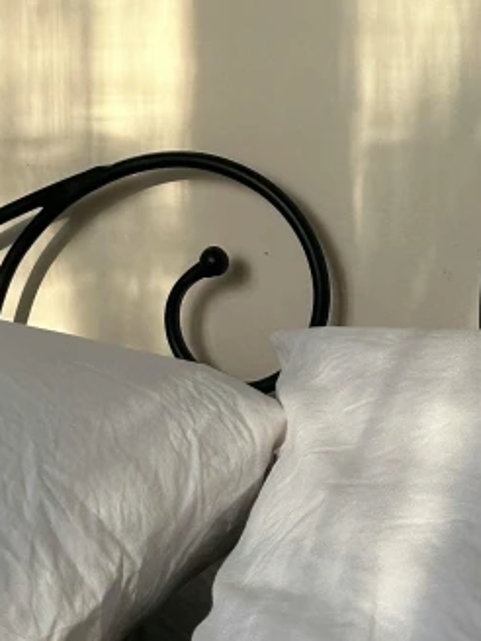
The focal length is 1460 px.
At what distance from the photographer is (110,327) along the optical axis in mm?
1421

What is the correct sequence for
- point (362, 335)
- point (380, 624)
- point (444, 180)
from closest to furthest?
point (380, 624) → point (362, 335) → point (444, 180)

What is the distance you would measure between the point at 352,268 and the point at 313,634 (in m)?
0.57

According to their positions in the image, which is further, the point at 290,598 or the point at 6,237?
the point at 6,237

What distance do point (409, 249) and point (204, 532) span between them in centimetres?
41

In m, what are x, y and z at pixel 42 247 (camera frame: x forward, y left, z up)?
(1.45, 0.20, 0.07)

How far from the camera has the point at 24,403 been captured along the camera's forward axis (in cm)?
95

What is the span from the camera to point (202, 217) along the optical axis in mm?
1376

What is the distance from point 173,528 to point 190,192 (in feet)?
1.61

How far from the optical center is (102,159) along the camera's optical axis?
4.63ft

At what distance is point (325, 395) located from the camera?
3.28 ft

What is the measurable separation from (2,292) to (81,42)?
0.25m

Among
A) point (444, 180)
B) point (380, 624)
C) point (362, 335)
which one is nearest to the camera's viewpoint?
point (380, 624)

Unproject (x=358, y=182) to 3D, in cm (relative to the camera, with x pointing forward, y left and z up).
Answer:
(131, -11, 12)

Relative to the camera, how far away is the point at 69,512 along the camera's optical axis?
906mm

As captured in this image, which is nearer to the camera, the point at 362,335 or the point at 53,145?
the point at 362,335

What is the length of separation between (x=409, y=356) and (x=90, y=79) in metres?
0.56

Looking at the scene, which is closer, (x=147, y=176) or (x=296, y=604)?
(x=296, y=604)

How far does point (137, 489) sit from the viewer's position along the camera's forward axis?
95 cm

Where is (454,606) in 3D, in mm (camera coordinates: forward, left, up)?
(795, -117, -157)

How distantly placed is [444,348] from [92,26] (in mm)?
594

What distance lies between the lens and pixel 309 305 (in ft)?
4.38

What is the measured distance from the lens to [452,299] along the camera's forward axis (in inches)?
50.6
